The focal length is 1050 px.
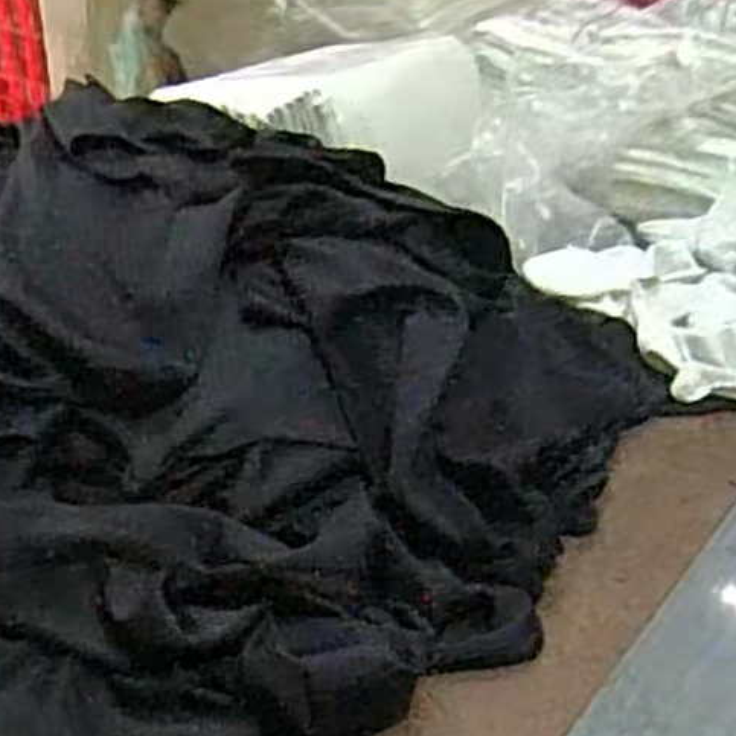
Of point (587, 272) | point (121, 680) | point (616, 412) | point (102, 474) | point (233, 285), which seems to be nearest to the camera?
point (121, 680)

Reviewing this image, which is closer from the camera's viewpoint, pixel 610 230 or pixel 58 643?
pixel 58 643

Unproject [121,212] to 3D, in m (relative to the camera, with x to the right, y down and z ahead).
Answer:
(-0.280, -0.168, 1.232)

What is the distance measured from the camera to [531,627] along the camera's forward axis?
0.989 m

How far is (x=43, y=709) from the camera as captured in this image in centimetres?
84.8

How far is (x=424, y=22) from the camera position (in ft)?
7.791

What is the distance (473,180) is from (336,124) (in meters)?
0.283

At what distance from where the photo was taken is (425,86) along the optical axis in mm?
2301

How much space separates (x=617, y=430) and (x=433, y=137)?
3.344ft

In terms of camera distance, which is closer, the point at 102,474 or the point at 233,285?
the point at 102,474

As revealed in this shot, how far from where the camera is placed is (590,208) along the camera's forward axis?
1.936 meters

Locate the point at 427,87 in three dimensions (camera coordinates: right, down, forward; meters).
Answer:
(0.118, -0.552, 2.292)

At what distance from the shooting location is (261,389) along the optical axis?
3.636ft

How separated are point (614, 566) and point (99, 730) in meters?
0.565

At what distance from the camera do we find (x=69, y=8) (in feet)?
8.632

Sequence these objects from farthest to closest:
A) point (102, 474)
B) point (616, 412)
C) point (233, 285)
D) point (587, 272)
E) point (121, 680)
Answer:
point (587, 272), point (616, 412), point (233, 285), point (102, 474), point (121, 680)

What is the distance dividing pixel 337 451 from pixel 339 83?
4.888 feet

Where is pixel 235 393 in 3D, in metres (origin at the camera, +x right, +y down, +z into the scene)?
(-0.139, 0.031, 1.105)

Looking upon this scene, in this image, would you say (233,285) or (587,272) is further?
(587,272)

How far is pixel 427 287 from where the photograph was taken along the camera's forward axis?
1.229 metres

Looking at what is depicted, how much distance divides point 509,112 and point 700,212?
40.1 centimetres

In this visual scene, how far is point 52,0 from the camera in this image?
2.639m

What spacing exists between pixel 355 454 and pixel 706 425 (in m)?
0.568
